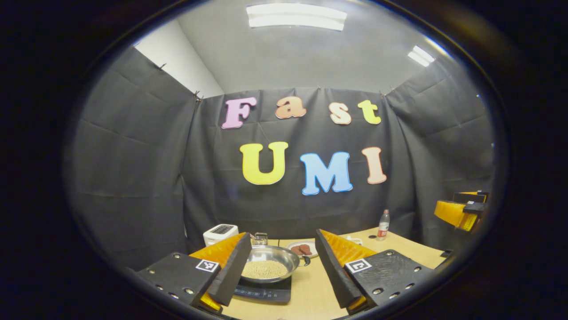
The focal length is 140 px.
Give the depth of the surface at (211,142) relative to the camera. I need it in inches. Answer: approx. 42.2 in
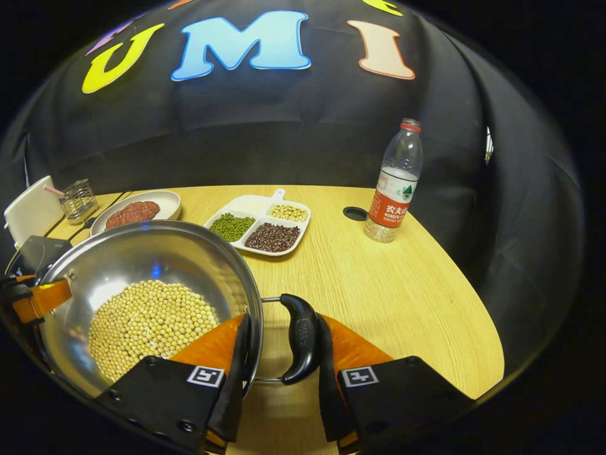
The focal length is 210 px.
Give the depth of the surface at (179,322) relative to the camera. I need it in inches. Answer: approx. 6.4 in
